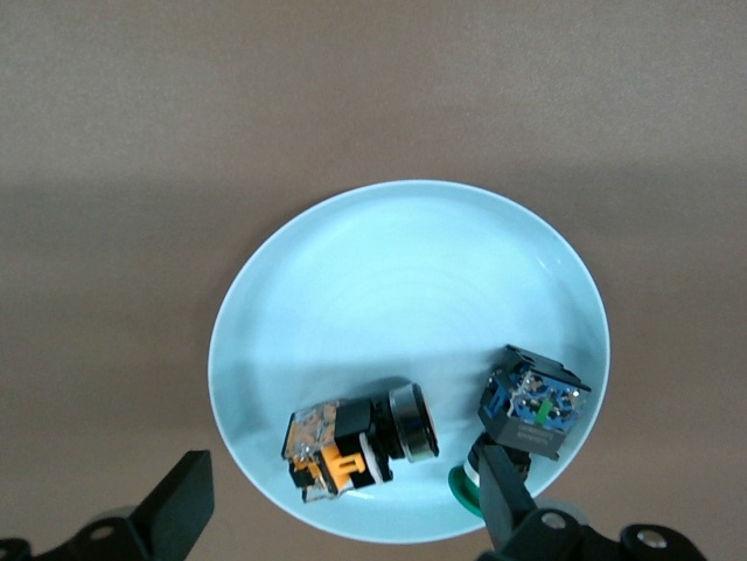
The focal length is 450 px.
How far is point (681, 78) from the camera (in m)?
0.193
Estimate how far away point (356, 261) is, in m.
0.210
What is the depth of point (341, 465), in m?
0.202
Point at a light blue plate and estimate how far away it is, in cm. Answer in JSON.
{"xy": [398, 279], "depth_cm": 21.3}
